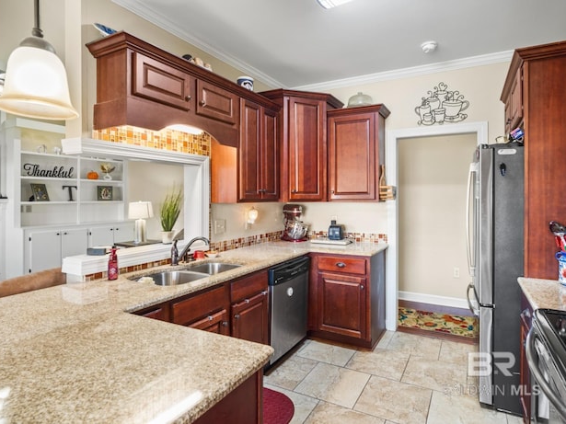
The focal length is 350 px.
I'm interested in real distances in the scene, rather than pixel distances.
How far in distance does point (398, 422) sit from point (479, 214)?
1415 mm

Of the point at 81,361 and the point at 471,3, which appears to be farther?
the point at 471,3

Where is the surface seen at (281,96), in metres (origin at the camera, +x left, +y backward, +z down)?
(0.02, -3.46, -1.15)

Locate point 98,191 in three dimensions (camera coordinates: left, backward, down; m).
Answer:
(1.81, -3.41, -0.20)

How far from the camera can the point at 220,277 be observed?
2.24 m

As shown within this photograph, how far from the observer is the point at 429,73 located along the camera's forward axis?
3545 mm

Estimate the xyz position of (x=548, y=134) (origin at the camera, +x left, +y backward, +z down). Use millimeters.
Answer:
(-1610, -2118, -468)

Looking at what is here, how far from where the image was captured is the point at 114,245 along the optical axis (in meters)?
3.00

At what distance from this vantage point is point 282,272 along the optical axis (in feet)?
9.38

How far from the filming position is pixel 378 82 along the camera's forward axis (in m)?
3.80

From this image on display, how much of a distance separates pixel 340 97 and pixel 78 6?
8.85 feet

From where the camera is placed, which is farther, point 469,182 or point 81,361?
point 469,182

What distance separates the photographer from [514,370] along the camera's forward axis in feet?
7.31

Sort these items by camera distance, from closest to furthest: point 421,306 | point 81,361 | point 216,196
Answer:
1. point 81,361
2. point 216,196
3. point 421,306

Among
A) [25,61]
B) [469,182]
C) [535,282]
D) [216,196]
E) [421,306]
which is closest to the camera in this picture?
[25,61]

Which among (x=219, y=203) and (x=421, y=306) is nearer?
(x=219, y=203)

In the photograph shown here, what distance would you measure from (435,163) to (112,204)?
3.83 metres

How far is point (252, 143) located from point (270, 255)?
1011 millimetres

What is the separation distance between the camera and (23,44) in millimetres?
1581

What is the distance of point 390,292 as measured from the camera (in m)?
3.75

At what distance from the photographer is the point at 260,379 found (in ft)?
3.92

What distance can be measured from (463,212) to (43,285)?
171 inches

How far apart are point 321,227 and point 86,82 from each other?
2786 millimetres
